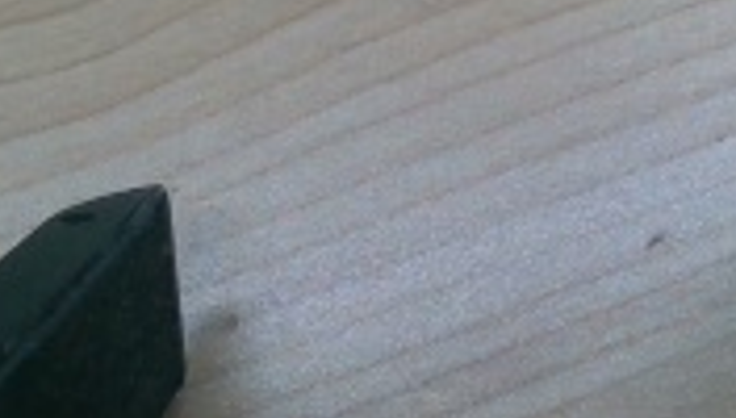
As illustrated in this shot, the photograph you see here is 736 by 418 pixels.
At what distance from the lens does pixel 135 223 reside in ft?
0.39

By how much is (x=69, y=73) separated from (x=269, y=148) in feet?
0.10

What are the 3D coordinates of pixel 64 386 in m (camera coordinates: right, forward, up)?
(-0.027, 0.084, -0.016)

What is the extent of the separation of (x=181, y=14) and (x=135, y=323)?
54 mm

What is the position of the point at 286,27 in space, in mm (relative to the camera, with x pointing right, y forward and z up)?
(-11, 131, 26)

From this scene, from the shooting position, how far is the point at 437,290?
4.23 inches

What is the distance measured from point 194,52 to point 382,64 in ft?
0.09

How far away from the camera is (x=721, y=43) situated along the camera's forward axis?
0.12 metres

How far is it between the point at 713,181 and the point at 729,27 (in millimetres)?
26

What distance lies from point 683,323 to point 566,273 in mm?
15

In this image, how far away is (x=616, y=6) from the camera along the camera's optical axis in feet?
0.42

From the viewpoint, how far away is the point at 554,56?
124 mm

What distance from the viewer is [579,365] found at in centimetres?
10.2

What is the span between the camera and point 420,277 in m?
0.11

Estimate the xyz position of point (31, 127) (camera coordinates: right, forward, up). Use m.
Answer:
(-0.045, 0.124, 0.011)

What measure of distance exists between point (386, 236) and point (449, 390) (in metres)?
0.02

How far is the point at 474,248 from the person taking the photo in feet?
0.36

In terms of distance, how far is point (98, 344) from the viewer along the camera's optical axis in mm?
90
